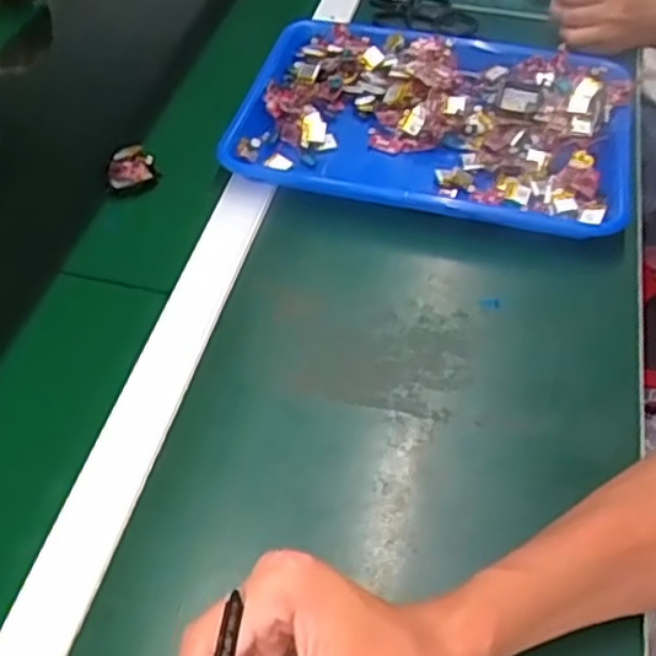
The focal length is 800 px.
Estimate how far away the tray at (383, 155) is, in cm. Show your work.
Opposite edges: (245, 95), (631, 158)
Physical size: about 35.0 cm
Size in pixels = sqrt((631 - 245)^2 + (158 - 95)^2) = 391 px
Depth = focal length * physical size / size in pixels = 800 * 35.0 / 391 = 71.6 cm
